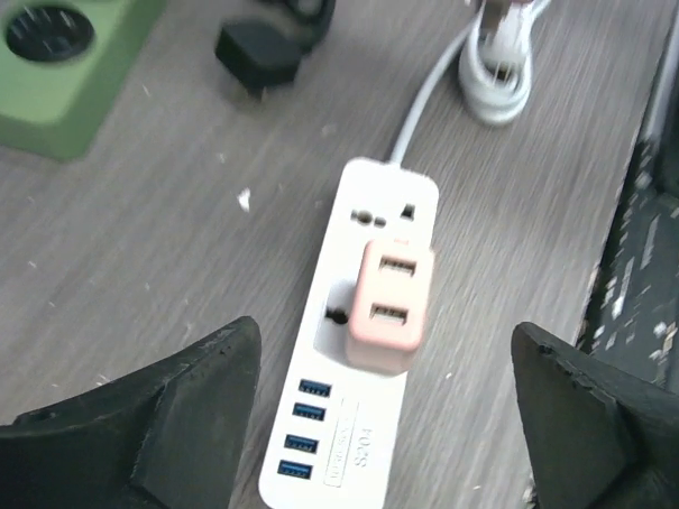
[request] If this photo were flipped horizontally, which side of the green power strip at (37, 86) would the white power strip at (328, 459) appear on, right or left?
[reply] left
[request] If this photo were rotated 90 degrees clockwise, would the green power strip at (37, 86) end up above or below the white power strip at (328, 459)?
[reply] above
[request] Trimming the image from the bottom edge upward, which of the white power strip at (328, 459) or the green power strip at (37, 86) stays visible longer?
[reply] the green power strip
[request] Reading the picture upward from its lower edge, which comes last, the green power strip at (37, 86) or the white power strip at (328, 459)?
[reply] the green power strip
